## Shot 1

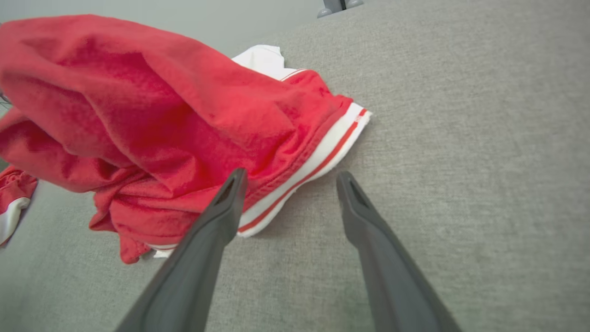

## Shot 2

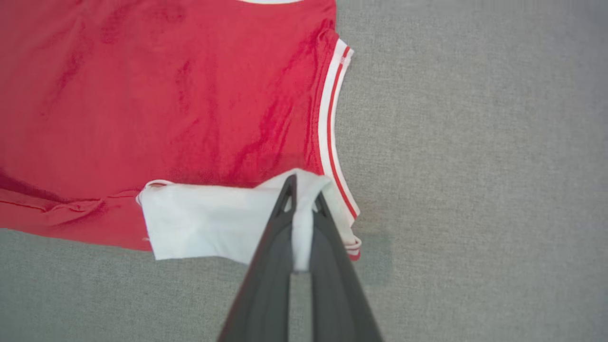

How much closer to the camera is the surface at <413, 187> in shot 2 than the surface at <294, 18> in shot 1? 34.8 cm.
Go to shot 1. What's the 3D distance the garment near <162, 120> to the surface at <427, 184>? 14.3 cm.
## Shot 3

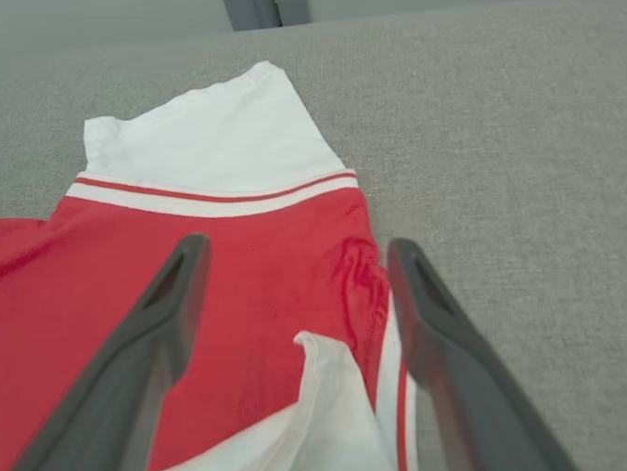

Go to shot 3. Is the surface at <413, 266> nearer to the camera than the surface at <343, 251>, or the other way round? The surface at <413, 266>.
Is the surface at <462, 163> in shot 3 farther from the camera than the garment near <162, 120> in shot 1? Yep.
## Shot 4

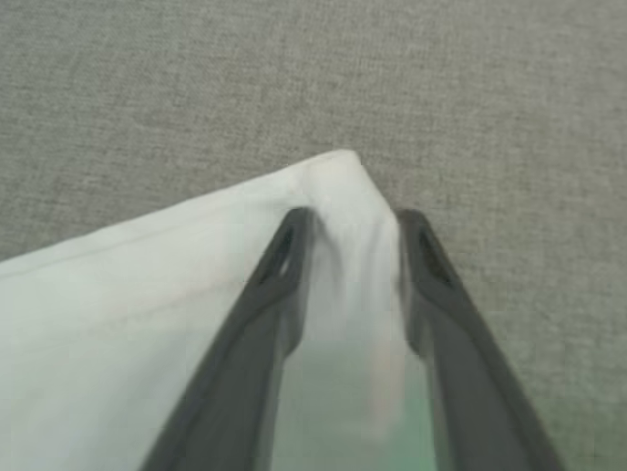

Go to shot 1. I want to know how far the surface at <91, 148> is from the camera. 10.7 cm.
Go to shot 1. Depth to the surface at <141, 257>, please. 17.5 cm.
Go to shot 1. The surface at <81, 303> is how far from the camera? 18.2 cm.
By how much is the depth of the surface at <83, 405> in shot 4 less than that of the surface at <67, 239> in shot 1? 12.8 cm.
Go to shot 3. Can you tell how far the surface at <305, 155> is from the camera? 25.1 cm.
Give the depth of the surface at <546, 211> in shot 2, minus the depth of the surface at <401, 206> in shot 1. 7.6 cm.
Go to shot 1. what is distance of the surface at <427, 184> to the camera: 12.1 cm.
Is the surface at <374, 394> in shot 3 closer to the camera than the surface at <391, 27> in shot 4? Nope.
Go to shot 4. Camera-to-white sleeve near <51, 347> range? 10.7 cm.
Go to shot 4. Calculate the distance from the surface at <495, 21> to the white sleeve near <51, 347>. 15.0 cm.
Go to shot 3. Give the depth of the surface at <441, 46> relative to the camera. 29.2 cm.
